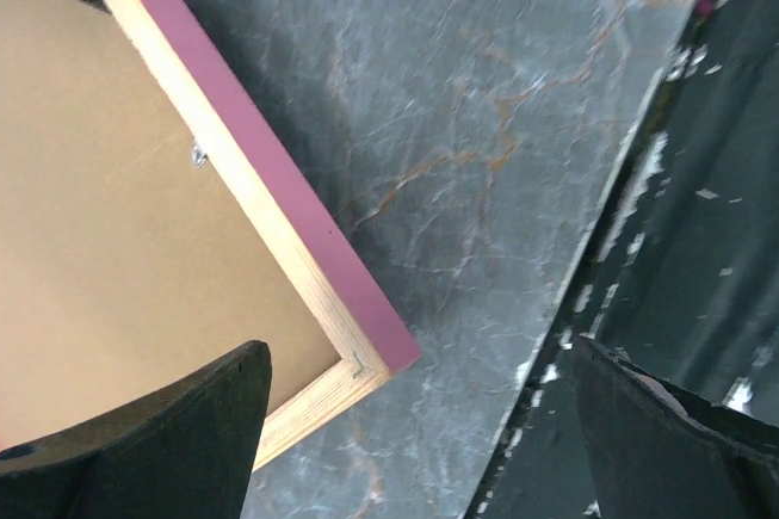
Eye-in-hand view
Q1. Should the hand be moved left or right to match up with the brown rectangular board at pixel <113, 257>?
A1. The brown rectangular board at pixel <113, 257>? left.

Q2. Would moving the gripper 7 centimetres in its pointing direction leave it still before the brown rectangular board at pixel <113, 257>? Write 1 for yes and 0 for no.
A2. 1

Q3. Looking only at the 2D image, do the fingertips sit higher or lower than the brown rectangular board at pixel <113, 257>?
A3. In the 2D image, the fingertips appear lower than the brown rectangular board at pixel <113, 257>.

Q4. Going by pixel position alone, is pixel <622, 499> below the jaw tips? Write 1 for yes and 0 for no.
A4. 1.

